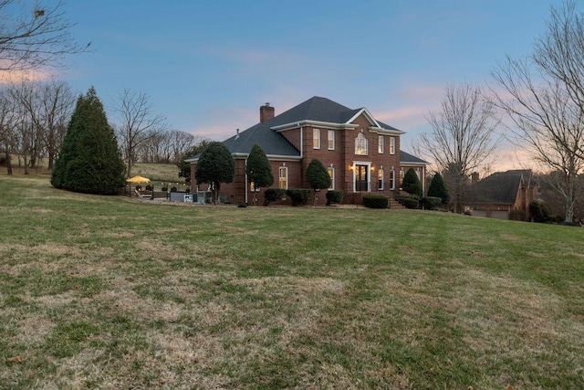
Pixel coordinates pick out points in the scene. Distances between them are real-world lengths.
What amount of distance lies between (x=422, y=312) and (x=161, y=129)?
133 ft

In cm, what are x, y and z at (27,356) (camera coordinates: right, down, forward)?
(-213, 130, 296)

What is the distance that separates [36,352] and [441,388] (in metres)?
3.27

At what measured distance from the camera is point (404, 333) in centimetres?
378

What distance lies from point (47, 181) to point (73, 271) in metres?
23.7

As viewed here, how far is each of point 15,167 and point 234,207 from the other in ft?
126

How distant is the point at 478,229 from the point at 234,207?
448 inches

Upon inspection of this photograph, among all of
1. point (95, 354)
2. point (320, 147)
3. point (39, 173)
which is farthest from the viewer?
point (39, 173)

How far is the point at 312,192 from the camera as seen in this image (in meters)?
24.6

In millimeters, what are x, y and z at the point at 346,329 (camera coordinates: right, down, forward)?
(567, 1401, 3830)

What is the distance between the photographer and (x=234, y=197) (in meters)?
23.8

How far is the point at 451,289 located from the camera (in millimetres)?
5453

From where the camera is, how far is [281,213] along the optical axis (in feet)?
54.5

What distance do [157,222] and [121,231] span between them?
1989 millimetres

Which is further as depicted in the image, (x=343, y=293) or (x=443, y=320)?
(x=343, y=293)

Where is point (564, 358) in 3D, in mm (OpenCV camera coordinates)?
(2555, 1532, 3439)

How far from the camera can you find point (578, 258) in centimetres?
842

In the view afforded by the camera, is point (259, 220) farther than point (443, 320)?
Yes

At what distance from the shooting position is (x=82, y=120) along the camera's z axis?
63.1 feet

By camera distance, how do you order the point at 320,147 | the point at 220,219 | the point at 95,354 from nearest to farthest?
the point at 95,354 → the point at 220,219 → the point at 320,147

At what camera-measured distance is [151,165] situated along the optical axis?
60.2 m

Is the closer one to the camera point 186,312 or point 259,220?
point 186,312

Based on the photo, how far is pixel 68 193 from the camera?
17875mm
